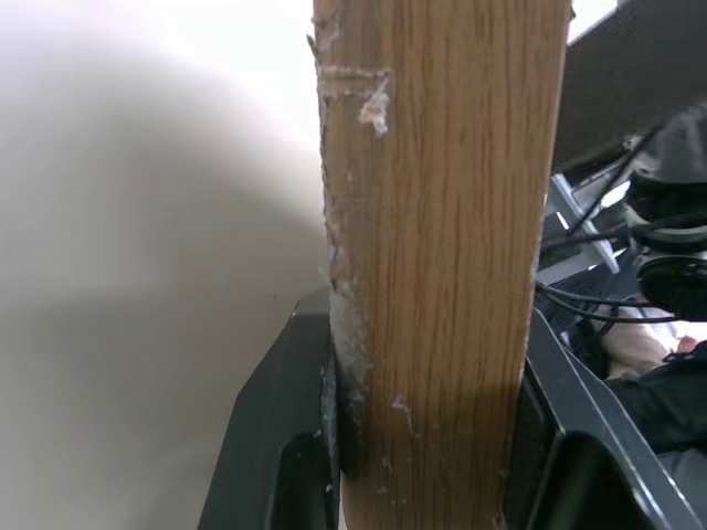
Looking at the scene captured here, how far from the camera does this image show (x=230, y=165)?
15.5 cm

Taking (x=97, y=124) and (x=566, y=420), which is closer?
(x=566, y=420)

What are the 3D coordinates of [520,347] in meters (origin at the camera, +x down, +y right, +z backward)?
(0.011, 0.023, -0.060)

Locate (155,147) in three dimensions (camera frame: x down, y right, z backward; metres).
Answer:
(-0.038, -0.062, -0.136)

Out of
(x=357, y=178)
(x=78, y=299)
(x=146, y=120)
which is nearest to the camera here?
(x=357, y=178)

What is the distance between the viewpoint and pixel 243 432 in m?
0.057

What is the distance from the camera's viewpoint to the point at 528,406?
0.061 m

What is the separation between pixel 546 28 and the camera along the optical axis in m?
0.051

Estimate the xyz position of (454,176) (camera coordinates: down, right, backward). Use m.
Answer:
(-0.011, 0.013, -0.054)

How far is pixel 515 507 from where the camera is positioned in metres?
0.065

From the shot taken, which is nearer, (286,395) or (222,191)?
(286,395)

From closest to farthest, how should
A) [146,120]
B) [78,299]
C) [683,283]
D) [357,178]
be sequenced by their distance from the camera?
[357,178] → [78,299] → [146,120] → [683,283]

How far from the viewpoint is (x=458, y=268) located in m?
0.057

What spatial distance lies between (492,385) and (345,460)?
2.6 cm

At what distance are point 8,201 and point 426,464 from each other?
10.7 cm

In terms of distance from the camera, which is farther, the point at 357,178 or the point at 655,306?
the point at 655,306

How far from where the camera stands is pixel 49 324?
9.4 centimetres

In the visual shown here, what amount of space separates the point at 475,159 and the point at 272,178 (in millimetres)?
125

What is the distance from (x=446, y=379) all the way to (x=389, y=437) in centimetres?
1.2

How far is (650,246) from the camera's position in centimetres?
30.9

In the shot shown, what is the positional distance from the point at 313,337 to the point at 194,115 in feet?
0.386

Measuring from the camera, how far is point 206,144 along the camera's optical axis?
151mm

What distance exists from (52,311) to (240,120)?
0.335ft
